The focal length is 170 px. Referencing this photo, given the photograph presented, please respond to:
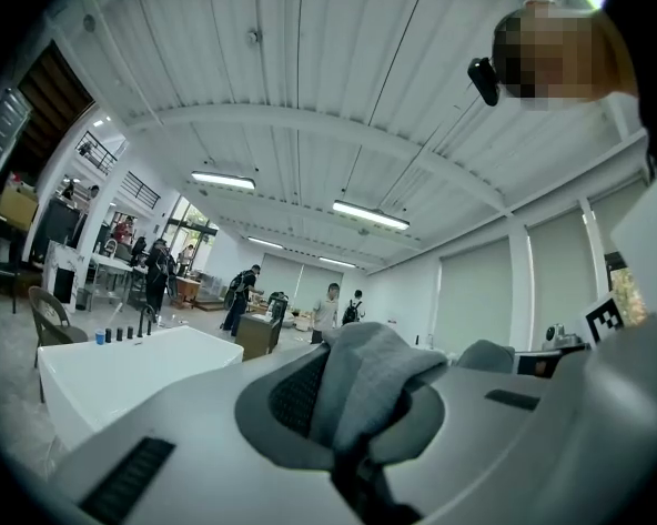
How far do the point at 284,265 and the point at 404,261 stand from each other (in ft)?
11.324

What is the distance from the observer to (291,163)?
2.135m

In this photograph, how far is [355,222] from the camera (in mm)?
3236

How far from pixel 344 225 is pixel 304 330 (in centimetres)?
411.6

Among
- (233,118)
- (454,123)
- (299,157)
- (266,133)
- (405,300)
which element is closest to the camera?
(454,123)

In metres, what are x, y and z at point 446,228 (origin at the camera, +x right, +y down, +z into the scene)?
(2.113, -0.615, 2.592)

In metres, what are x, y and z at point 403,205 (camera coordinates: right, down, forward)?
(1.176, -0.893, 2.423)

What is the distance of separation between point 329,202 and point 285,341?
338.9 centimetres

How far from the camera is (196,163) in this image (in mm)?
2373

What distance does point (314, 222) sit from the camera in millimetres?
3740

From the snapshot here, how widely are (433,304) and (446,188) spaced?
7.077ft

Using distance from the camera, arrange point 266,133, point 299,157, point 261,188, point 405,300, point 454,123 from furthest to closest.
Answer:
point 405,300 → point 261,188 → point 299,157 → point 266,133 → point 454,123

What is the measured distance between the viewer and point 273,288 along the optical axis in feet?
16.112

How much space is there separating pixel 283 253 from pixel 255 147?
11.035 feet

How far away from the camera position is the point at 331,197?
269.5 centimetres

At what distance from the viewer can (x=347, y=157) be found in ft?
5.956

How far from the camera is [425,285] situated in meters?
3.237

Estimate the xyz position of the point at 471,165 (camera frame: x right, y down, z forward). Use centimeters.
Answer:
(157.5, -107.3, 135.1)

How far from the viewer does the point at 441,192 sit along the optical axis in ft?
6.202

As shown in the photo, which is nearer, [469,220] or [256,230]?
[469,220]

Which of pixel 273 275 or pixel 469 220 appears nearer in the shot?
pixel 469 220

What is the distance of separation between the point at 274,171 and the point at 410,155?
1.937 metres

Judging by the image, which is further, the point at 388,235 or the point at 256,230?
the point at 256,230
